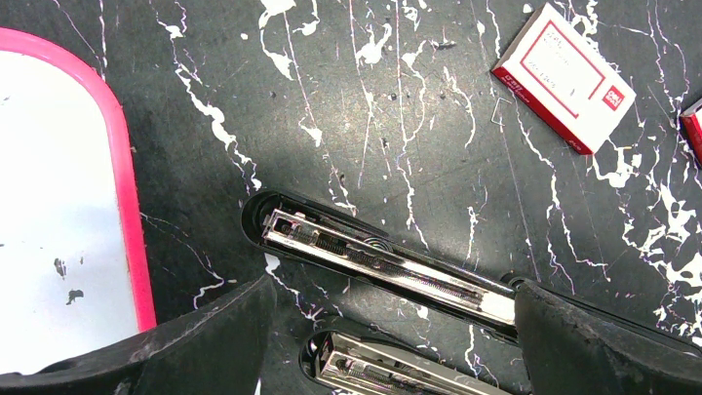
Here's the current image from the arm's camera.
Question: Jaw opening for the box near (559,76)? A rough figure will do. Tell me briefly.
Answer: The box near (559,76): about 0.04 metres.

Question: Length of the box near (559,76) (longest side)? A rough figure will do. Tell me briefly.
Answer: close to 0.07 metres

